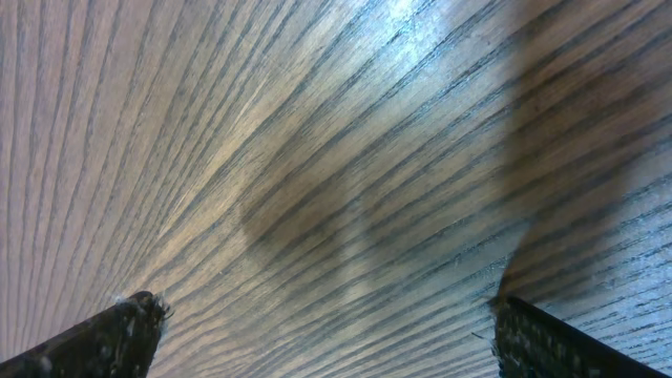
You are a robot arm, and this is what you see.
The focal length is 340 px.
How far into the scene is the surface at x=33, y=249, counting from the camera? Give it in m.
0.206 m.
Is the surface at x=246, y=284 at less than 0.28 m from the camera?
Yep.
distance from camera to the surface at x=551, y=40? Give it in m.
0.071 m.
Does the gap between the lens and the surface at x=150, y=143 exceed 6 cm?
Yep.
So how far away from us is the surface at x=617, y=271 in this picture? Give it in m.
0.084 m.
